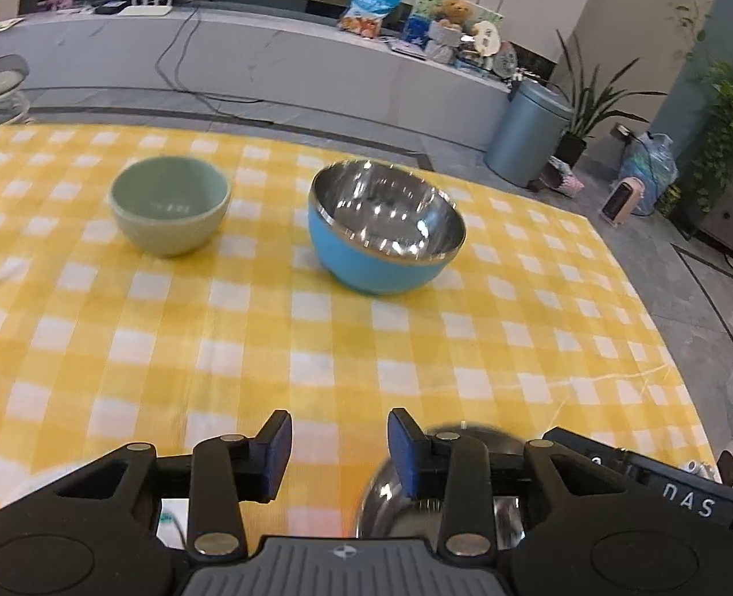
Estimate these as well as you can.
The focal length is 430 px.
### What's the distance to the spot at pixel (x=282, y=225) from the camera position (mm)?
The depth is 381 millimeters.

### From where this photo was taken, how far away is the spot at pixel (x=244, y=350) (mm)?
Roughly 281 millimeters.

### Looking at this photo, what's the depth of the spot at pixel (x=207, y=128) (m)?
Roughly 1.235 meters from the viewpoint.

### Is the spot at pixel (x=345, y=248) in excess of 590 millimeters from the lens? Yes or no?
no

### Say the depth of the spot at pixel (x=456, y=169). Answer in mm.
Its depth is about 1519 millimeters.

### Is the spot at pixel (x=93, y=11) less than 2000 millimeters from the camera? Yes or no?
yes

